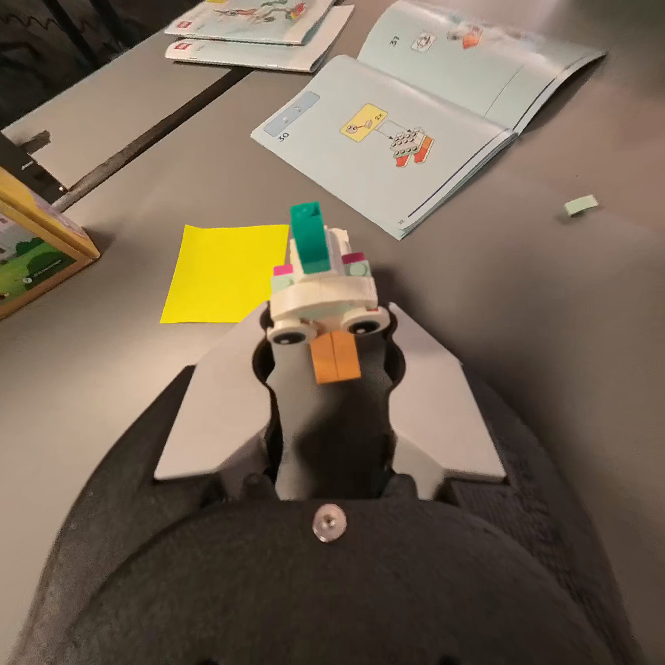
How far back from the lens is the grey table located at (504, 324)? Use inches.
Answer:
6 in from the camera.
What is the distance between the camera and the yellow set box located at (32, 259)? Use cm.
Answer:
The depth is 18 cm.
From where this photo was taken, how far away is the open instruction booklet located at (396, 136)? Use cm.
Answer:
It's about 21 cm away.
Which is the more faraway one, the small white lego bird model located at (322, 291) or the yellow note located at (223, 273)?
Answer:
The yellow note, by depth.
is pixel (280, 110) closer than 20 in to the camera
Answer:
Yep.
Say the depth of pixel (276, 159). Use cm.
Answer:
Looks like 23 cm.
